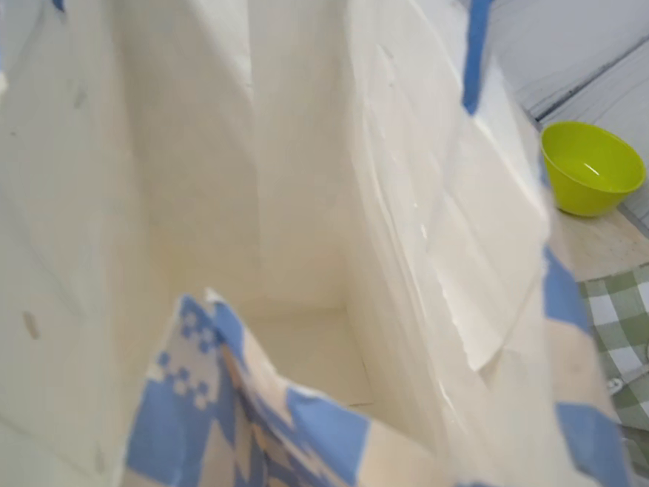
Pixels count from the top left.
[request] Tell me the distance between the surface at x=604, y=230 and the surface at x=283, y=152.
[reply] ~392 millimetres.
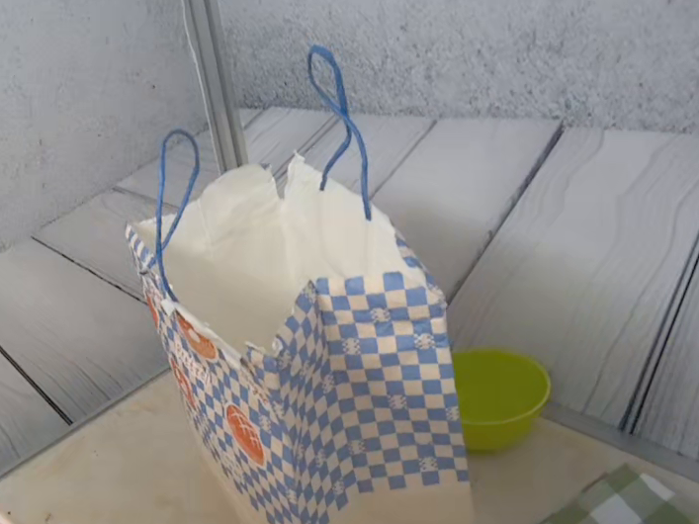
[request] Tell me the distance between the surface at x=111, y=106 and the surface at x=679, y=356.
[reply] ~601 millimetres.
